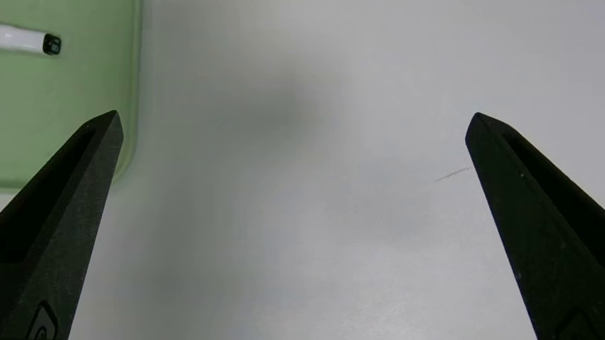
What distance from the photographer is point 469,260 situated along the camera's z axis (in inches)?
11.43

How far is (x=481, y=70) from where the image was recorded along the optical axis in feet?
0.95

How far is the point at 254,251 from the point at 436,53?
16.9cm

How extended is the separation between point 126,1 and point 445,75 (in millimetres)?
210

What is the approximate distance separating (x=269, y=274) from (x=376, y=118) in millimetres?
119

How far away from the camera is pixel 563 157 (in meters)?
0.29

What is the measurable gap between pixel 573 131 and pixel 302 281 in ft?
0.62

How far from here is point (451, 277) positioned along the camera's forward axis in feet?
0.95

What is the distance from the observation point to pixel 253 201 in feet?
0.94

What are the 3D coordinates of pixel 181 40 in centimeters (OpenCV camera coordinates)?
(-7.9, -8.5, 28.4)

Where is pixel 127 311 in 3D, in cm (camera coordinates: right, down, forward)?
(-11.4, 9.2, 28.6)

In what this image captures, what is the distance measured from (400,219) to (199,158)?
0.435 feet

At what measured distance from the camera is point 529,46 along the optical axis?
0.29 metres

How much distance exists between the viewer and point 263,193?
287mm

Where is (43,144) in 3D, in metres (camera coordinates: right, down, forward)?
(-0.172, -0.017, 0.281)

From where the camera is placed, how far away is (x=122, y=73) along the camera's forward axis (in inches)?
11.05

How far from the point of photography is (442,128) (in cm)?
28.9

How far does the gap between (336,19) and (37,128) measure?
20.9 cm
